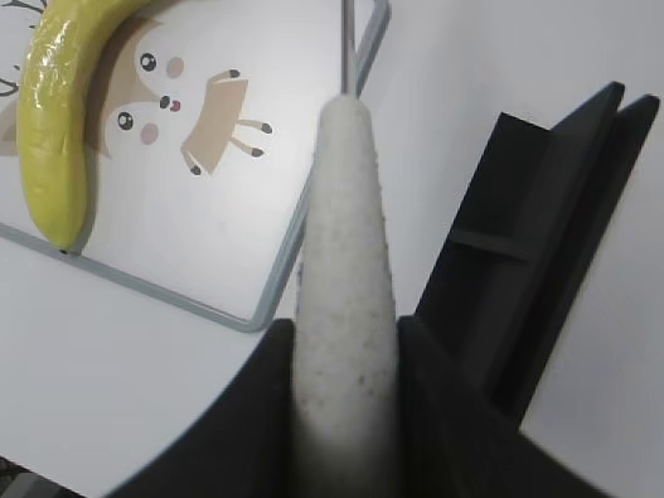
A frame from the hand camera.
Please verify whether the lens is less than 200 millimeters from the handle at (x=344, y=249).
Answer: yes
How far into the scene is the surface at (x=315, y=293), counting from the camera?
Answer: 105 millimeters
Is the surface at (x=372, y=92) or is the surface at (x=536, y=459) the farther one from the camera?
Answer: the surface at (x=372, y=92)
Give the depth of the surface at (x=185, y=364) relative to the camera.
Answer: 387 millimeters
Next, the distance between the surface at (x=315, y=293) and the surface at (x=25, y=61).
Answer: 325 millimeters
